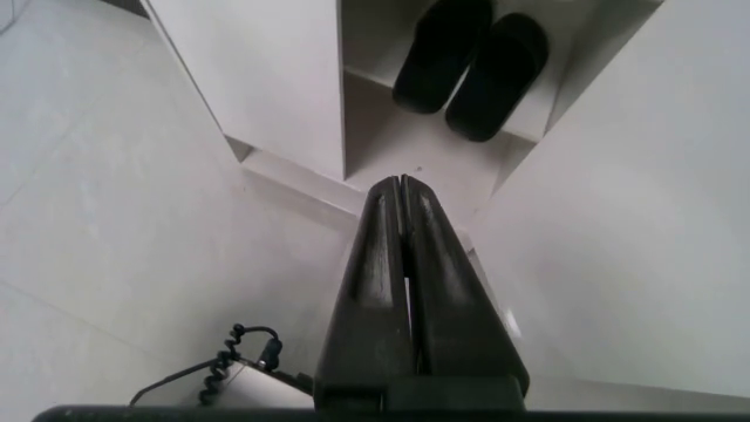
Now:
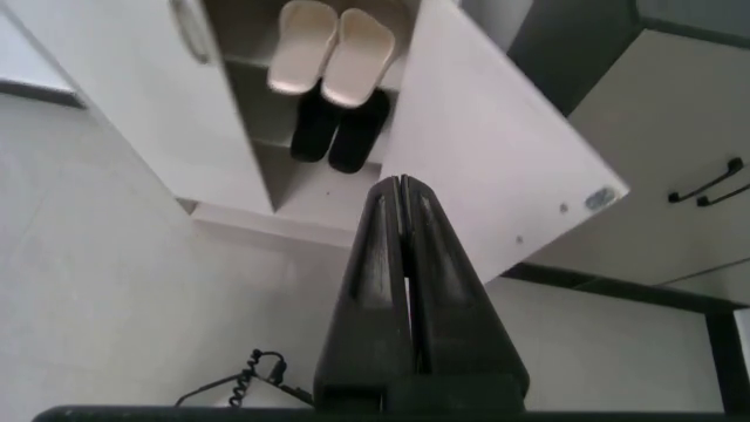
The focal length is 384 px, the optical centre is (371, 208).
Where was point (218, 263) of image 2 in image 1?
[262, 228]
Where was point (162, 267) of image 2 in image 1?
[196, 219]
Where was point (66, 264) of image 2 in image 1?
[92, 191]
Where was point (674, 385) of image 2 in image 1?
out of view
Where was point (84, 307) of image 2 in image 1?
[101, 246]
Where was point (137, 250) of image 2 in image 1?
[173, 192]
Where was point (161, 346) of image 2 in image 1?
[175, 313]
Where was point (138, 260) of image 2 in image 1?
[172, 204]
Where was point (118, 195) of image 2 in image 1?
[166, 123]
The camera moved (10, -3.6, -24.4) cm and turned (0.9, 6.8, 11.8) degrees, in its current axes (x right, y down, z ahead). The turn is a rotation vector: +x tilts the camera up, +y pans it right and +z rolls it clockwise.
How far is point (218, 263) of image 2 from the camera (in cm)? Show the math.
In image 1: (262, 228)
Lens distortion: small
With the camera's turn undone = (262, 228) rotated by (-0.9, -6.8, -11.8) degrees = (218, 263)
Shift in x = 218 − 218 = 0 px, too small to triangulate
Depth ≈ 106.3 cm
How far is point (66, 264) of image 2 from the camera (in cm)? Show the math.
In image 1: (92, 191)
Lens distortion: small
With the camera's turn undone = (92, 191) rotated by (-0.9, -6.8, -11.8) degrees = (19, 264)
Shift in x = 19 − 66 = -47 px
Pixels from centre = 19 − 371 = -352 px
Depth = (focal length × move right − pixels from centre × move ahead) / shift = (384 × 10 − (-352) × (-24.4)) / (-47) = (3840 − 8588.8) / (-47) = -4748.8 / (-47) = 101.0 cm
